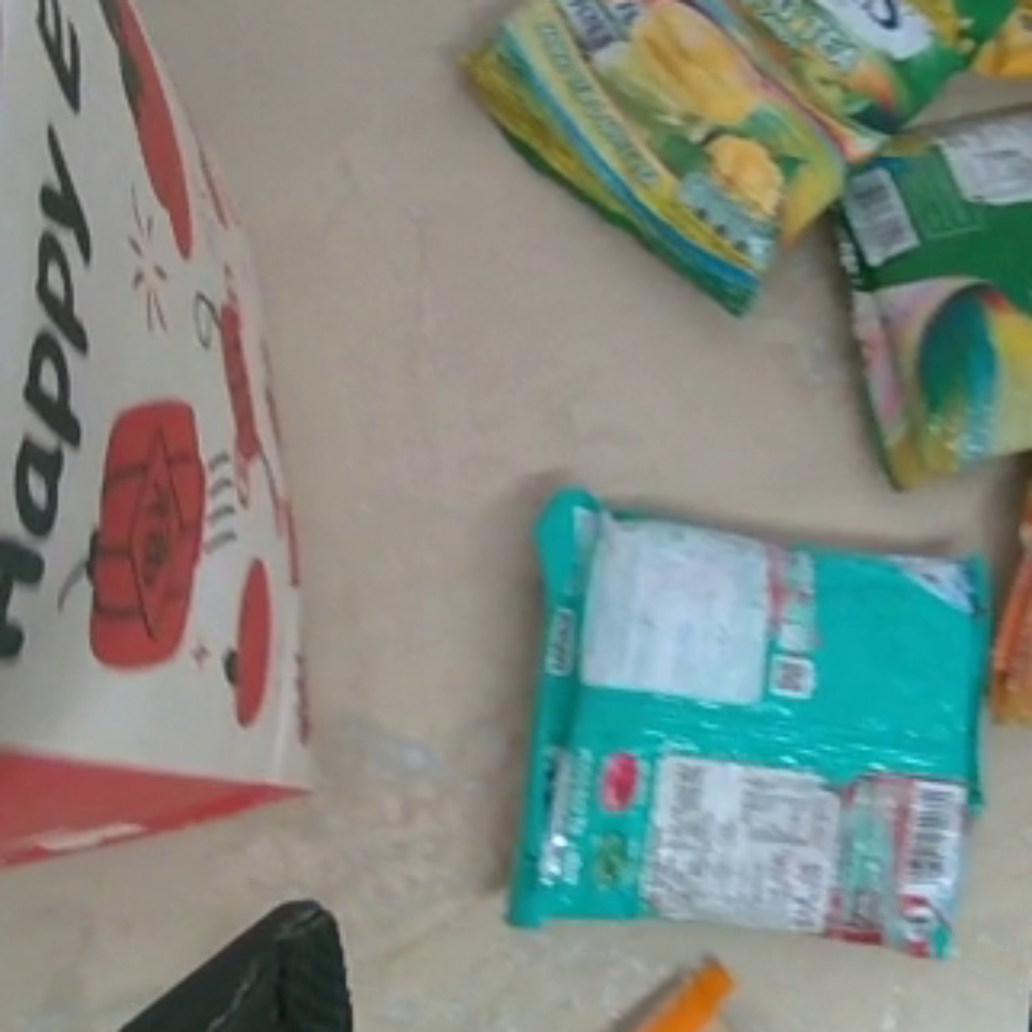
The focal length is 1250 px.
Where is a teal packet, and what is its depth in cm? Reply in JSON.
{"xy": [751, 719], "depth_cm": 39.0}
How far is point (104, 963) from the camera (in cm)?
36.6
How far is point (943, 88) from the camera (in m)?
0.48
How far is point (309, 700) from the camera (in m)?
0.39
